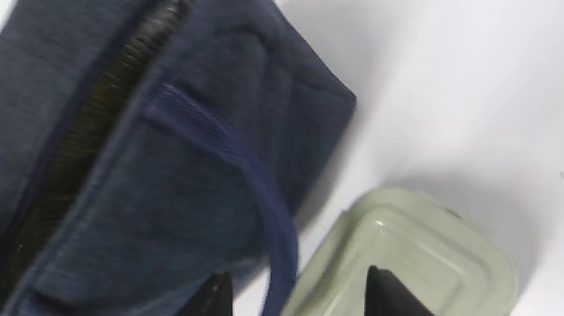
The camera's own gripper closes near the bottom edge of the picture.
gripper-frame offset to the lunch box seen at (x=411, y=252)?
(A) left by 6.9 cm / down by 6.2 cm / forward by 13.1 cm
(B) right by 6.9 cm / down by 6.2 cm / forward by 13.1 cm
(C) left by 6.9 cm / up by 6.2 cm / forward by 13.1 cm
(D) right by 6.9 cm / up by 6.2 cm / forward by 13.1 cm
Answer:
(B)
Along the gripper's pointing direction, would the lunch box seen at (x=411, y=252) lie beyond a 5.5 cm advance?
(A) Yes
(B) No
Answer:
(A)
